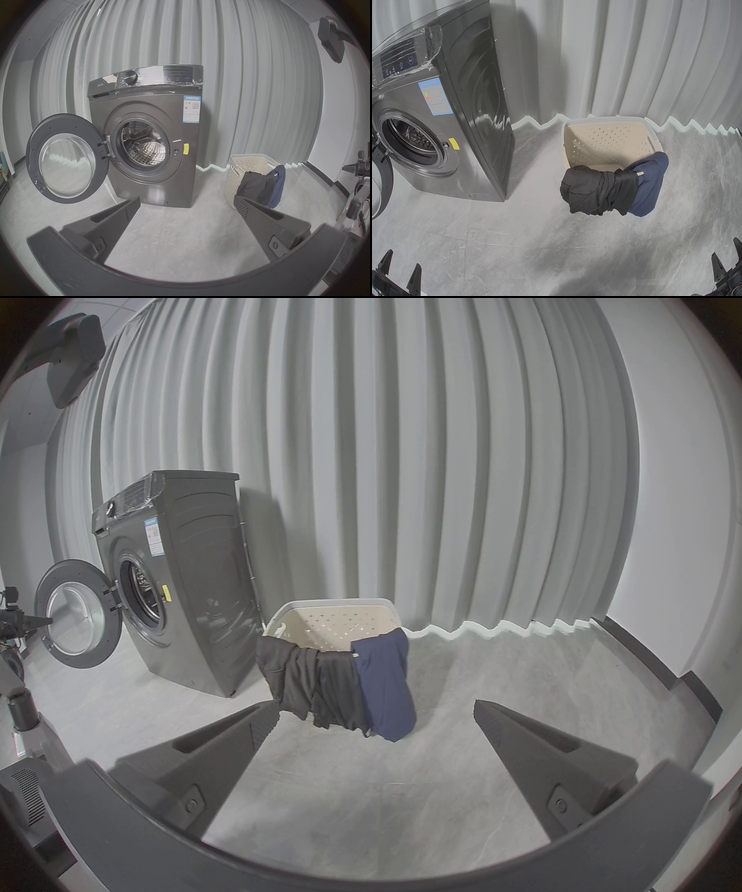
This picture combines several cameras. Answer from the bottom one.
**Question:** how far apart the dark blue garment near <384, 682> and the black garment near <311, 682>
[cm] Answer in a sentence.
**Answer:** The estimated distance from the black garment near <311, 682> to the dark blue garment near <384, 682> is 18.7 cm.

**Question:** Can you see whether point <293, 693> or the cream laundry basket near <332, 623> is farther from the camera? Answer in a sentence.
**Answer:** Between the cream laundry basket near <332, 623> and point <293, 693>, the one that lies farther from the camera is the cream laundry basket near <332, 623>.

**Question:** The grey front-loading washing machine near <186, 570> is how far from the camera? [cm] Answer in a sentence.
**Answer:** Along the camera's viewing axis, the grey front-loading washing machine near <186, 570> is 52.3 cm out.

